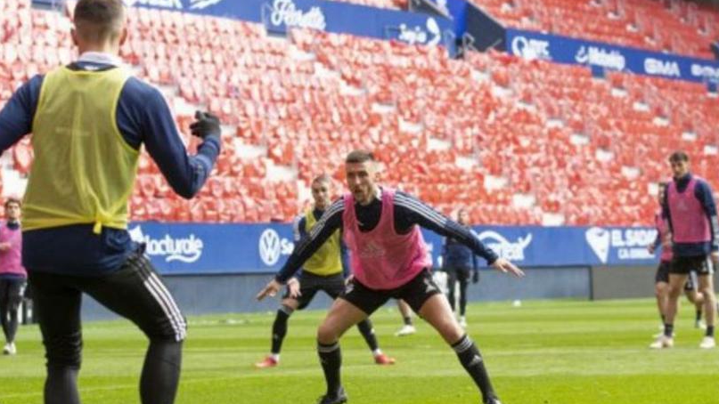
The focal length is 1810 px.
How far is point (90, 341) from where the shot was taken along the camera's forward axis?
89.2 feet

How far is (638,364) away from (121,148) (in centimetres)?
1148

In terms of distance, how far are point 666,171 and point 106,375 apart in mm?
38208

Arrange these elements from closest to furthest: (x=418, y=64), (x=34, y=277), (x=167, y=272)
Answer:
1. (x=34, y=277)
2. (x=167, y=272)
3. (x=418, y=64)

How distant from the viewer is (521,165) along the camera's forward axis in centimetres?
4986

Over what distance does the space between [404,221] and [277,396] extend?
9.86 ft

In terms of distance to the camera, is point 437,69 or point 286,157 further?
point 437,69

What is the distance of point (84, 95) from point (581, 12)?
5657cm

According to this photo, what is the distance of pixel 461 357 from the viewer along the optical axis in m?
13.3

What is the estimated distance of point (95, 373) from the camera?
761 inches

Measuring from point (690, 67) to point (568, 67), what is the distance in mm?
8398

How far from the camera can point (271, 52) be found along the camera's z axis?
45517mm

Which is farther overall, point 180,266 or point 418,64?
point 418,64

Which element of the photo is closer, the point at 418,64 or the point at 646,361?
the point at 646,361

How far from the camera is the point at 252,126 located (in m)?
42.4

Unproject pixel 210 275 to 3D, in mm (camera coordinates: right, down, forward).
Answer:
(-3059, 1511, 37256)

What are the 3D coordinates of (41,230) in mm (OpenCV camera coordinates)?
(-1486, 131, 8471)

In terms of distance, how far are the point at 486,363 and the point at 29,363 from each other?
18.1 feet

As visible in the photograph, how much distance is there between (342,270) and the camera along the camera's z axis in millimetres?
21884

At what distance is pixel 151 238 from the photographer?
35.9 m

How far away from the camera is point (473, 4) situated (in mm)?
55732

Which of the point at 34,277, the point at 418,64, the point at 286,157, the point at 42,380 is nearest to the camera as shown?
the point at 34,277

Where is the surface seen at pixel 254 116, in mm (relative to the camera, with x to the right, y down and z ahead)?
(-2483, -2031, 42711)
